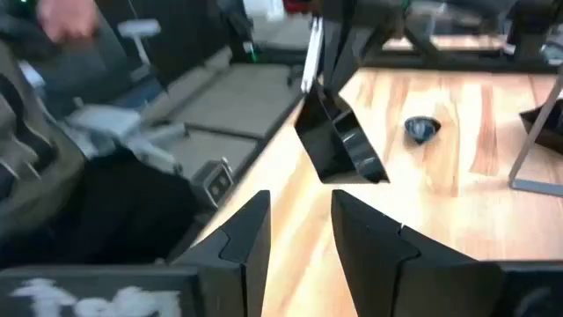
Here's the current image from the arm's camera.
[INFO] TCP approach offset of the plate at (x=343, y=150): 9 cm.
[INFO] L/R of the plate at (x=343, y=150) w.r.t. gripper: Right.
